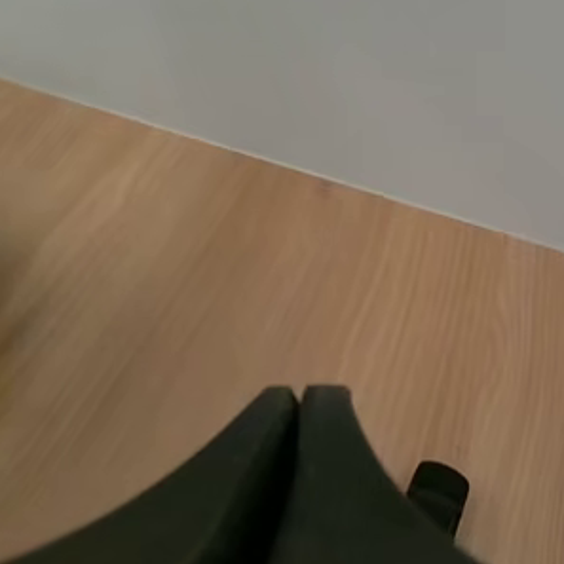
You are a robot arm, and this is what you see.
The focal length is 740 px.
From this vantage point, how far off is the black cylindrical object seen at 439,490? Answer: About 0.347 m
